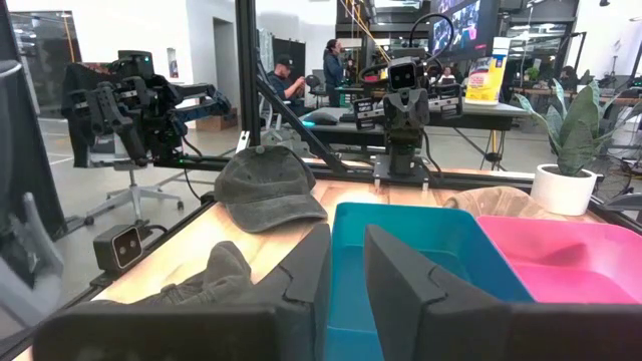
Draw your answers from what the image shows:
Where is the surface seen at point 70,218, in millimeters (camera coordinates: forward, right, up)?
(2139, -1657, -240)

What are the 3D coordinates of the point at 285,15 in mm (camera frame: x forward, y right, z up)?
(4322, -461, 2227)

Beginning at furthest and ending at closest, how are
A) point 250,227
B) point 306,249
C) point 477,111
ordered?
point 477,111 > point 250,227 > point 306,249

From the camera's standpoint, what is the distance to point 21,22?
3493mm

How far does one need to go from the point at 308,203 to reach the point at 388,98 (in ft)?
0.753

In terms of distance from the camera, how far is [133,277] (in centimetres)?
42.1

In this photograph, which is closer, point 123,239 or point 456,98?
point 123,239

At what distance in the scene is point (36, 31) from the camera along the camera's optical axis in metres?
3.546

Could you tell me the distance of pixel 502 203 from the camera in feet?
1.769

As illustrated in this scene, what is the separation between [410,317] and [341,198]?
61.8cm

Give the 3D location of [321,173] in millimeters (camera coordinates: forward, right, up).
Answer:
(790, 4, 20)

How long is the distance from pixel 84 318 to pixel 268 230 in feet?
1.713

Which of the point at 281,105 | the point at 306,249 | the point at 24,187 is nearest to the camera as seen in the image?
the point at 306,249

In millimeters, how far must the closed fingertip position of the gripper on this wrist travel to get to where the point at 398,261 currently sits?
33

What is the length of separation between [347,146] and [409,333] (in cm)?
97.1

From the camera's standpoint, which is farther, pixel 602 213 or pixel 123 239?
pixel 602 213

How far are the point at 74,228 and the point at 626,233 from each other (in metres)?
2.578

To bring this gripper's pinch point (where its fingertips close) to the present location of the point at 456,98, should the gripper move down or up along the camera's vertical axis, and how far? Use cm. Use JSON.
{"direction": "up", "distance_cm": 16.2}

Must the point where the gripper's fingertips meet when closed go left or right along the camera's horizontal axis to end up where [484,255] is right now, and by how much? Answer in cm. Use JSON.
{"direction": "right", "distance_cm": 18.2}

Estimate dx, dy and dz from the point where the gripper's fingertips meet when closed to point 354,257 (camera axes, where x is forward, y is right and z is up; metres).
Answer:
(0.343, 0.038, -0.086)

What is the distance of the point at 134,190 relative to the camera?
2.439m

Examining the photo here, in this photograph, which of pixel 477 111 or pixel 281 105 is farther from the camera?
pixel 477 111

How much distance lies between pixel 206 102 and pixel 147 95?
0.226m

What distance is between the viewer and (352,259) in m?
0.447

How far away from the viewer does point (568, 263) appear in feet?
1.470

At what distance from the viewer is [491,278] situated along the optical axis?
35.2cm

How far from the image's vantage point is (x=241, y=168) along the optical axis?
0.609 metres
